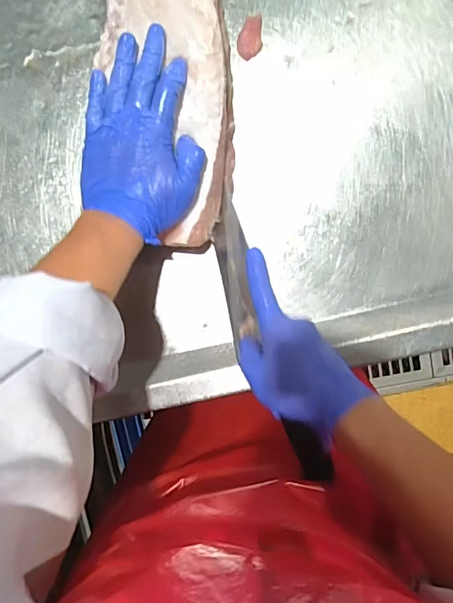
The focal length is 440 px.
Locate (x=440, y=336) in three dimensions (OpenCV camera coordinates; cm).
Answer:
(20.9, 3.4, 43.3)

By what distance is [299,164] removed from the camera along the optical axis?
45.5cm

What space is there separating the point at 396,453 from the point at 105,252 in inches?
10.21

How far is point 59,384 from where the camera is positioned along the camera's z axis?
0.285m

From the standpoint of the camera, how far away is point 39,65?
456mm

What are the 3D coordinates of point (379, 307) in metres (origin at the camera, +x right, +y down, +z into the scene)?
(0.156, 0.007, 0.453)

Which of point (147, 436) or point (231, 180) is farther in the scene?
point (147, 436)

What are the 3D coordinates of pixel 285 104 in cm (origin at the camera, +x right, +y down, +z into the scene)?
(6.0, -20.0, 45.1)

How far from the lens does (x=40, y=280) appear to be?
28.9 centimetres

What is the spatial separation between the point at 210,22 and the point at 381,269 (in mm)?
280

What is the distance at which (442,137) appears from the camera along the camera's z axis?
0.438 meters

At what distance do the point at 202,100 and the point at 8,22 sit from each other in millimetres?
233

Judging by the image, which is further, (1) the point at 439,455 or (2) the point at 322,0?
(2) the point at 322,0

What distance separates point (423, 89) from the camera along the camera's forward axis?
0.435 metres

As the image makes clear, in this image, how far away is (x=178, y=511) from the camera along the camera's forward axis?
0.330 meters

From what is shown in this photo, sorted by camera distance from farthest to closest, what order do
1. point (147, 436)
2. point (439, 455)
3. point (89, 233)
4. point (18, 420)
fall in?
point (147, 436)
point (89, 233)
point (439, 455)
point (18, 420)

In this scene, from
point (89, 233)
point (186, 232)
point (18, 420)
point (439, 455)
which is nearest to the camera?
point (18, 420)

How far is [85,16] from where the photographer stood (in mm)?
449

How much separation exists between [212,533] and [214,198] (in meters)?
0.279

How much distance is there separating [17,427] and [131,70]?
31.0cm

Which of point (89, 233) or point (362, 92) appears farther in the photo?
point (362, 92)

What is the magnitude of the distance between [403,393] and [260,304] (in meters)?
1.067

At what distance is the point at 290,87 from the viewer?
1.471ft
